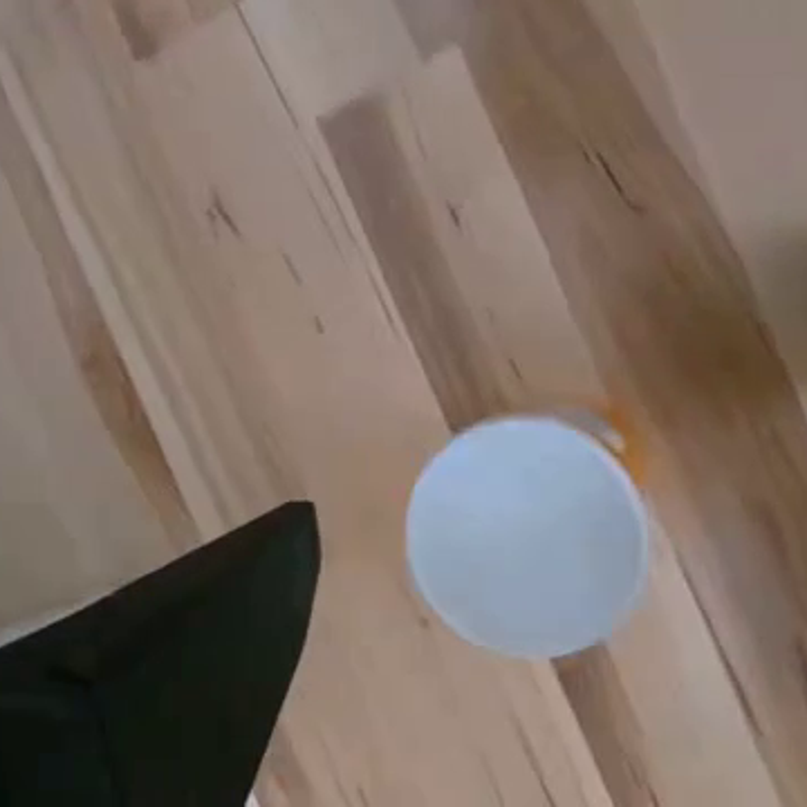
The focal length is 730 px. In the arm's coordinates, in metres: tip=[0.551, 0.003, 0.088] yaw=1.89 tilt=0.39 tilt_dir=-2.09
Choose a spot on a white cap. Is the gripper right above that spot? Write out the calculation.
White cap: pixel (525, 534)
Spot straight below the gripper: (605, 501)
Error right in the picture ≈ -0.015 m
Error up in the picture ≈ -0.007 m
Picture right, in the arm's axes = (cos(yaw), sin(yaw)) = (cos(1.89), sin(1.89)) = (-0.314, 0.949)
Picture up, in the arm's axes = (-sin(yaw), cos(yaw)) = (-0.949, -0.314)
Move = error right * picture right + error up * picture up = -0.015 * (-0.314, 0.949) + (-0.007) * (-0.949, -0.314) = (0.011, -0.012) m
New position = tip + move = (0.551, 0.003) + (0.011, -0.012) = (0.562, -0.009) m
Distance to move = sqrt(0.011^2 + (-0.012)^2) = 0.016 m
Lined up (within 0.02 m)? 0.016 < 0.02, so yes
